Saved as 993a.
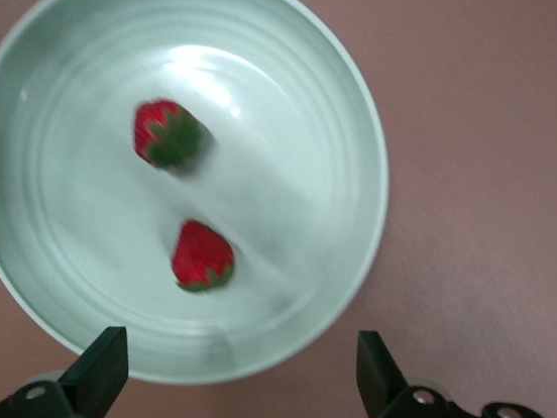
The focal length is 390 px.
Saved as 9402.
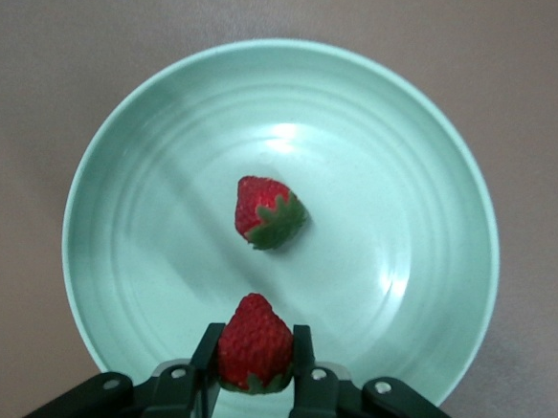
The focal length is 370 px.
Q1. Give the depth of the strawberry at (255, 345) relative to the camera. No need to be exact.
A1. From where the picture was taken, the strawberry at (255, 345) is about 5 inches away.

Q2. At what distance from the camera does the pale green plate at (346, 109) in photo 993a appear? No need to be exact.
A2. The depth at the pale green plate at (346, 109) in photo 993a is 7 inches.

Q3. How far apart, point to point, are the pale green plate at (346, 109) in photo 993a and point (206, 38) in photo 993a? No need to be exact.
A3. A straight line from the pale green plate at (346, 109) in photo 993a to point (206, 38) in photo 993a would be 3 inches long.

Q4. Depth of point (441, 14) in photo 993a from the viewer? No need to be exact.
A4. The camera sees point (441, 14) in photo 993a at a depth of 7 inches.

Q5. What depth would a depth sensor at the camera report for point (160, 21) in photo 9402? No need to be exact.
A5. The distance between the lens and point (160, 21) in photo 9402 is 7 inches.

